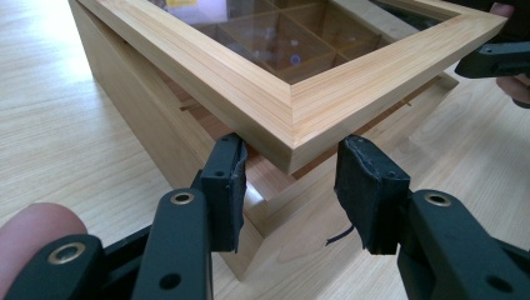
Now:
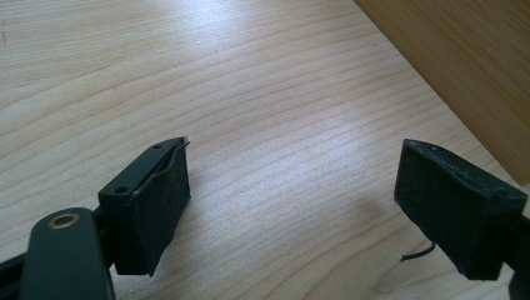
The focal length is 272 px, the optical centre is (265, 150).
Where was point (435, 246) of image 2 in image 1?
on the gripper
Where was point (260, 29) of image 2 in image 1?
[49, 184]
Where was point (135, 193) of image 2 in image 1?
on the gripper
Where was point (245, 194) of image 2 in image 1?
out of view
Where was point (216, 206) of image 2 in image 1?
out of view
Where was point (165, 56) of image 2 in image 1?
out of view
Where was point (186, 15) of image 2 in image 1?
out of view
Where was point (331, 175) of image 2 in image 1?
out of view
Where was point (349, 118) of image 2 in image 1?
hidden
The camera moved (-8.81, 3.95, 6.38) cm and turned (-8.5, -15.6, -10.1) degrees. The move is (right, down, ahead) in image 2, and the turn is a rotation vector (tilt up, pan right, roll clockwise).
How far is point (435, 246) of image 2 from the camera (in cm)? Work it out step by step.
In image 1: it moves with the camera, so can't triangulate
Depth by eye ≈ 10.1 cm
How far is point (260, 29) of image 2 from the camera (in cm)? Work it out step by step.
In image 1: (49, 184)
Lens distortion: small
With the camera's turn undone = (49, 184) rotated by (8.5, 15.6, 10.1) degrees = (151, 115)
Disparity in x = 151 - 260 = -109 px
Pixels from centre = 151 - 265 = -114 px
Depth = (focal length × move right - pixels from centre × move ahead) / disparity = (272 × (-8.81) - (-114) × 6.38) / (-109) = (-2396.32 - (-727.32)) / (-109) = -1669 / (-109) = 15.3 cm
